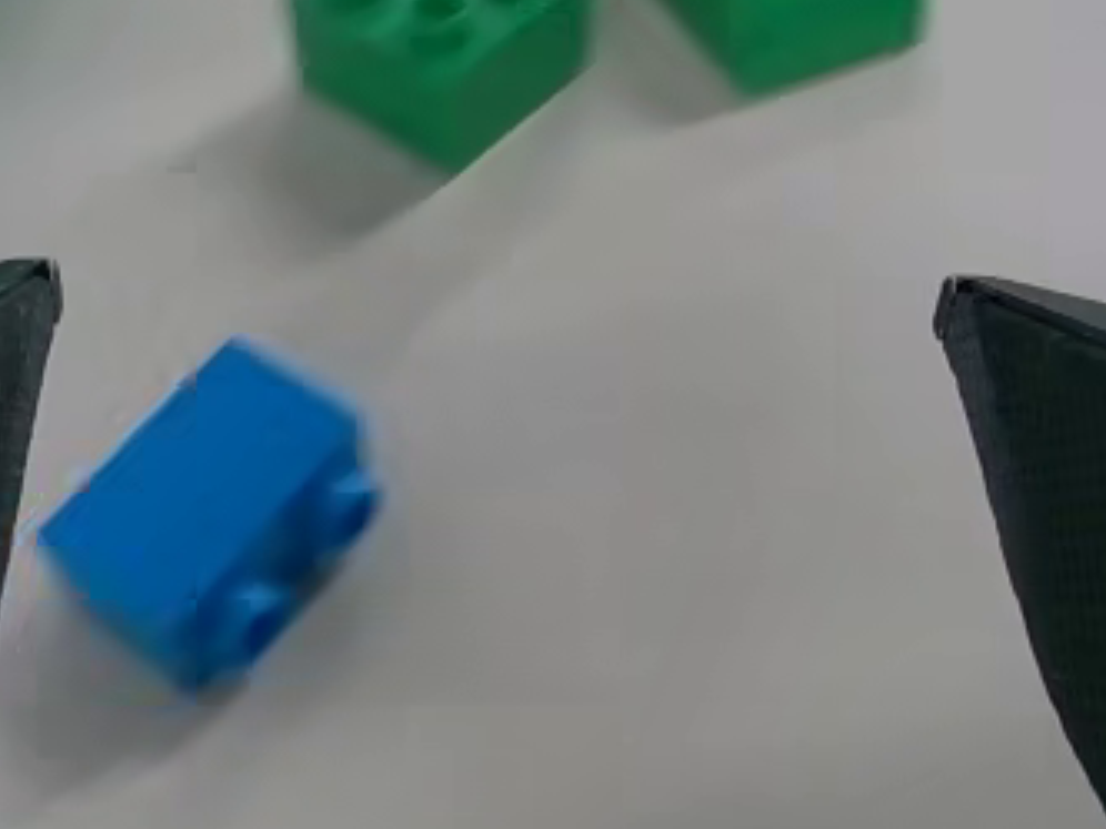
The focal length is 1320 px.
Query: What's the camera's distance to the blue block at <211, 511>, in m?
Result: 0.135
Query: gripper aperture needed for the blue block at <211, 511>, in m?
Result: 0.033
